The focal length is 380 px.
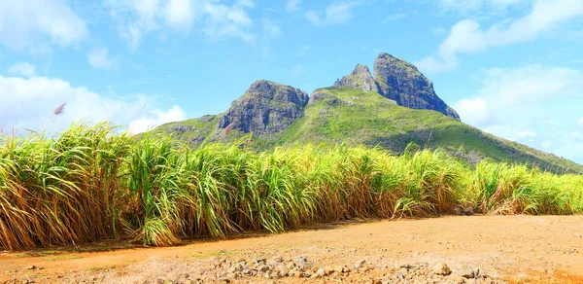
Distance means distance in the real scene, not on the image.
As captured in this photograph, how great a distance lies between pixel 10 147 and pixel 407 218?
5.59m

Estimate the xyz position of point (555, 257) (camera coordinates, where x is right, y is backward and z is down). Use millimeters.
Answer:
(2529, -3678, 1104)

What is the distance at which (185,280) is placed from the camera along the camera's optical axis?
2.74 m

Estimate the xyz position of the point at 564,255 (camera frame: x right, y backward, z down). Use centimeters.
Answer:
(271, -381, 113)

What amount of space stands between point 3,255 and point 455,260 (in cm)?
419

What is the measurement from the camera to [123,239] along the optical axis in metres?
4.42

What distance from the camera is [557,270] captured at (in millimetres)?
3199

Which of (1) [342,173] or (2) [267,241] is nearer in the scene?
(2) [267,241]

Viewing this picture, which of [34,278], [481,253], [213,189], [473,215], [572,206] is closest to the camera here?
[34,278]

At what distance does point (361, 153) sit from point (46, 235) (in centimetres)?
467

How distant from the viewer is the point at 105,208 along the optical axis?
4500 millimetres

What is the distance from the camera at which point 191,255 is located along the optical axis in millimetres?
3533

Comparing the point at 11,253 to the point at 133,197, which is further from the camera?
the point at 133,197

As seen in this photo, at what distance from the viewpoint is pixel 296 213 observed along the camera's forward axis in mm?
5164

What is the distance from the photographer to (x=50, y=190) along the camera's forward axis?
409 centimetres

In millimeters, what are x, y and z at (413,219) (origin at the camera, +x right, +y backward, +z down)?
(1999, -6289, 1267)

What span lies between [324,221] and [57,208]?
3498 millimetres

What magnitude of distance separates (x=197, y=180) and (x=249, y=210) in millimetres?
864

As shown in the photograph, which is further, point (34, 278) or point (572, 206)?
point (572, 206)

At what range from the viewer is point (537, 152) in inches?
3105

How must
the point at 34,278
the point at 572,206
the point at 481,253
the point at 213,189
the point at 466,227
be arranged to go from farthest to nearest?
the point at 572,206, the point at 466,227, the point at 213,189, the point at 481,253, the point at 34,278

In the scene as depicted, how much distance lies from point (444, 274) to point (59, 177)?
3.89 metres

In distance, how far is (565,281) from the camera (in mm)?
2977
